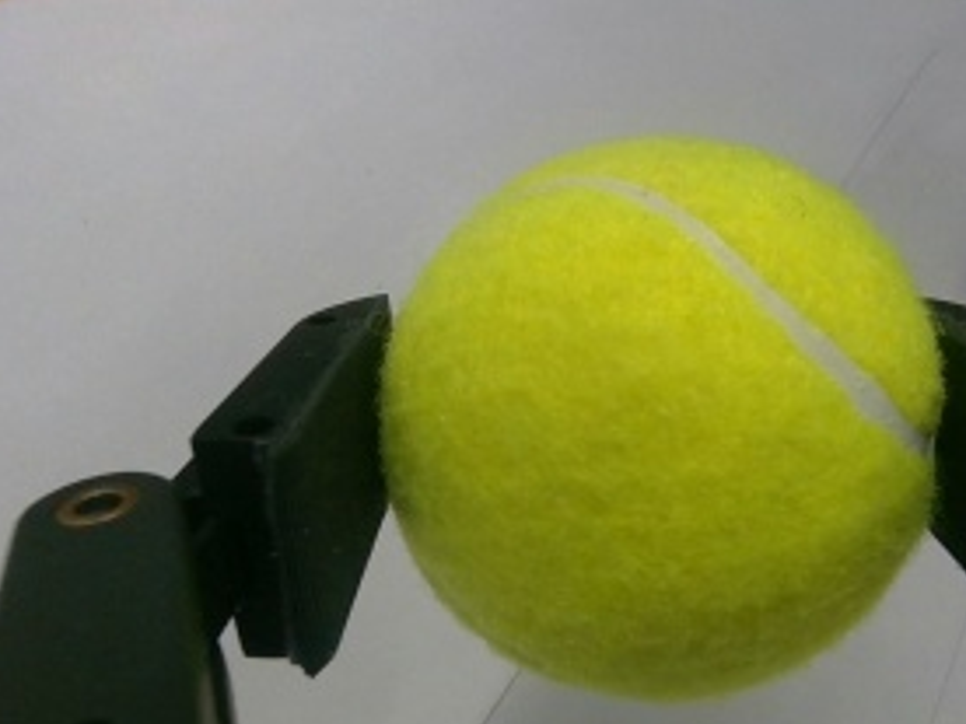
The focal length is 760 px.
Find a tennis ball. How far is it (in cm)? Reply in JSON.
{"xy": [663, 386], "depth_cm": 7.9}
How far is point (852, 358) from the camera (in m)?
0.083
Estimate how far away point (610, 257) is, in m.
0.082
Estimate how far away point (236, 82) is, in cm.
27.4
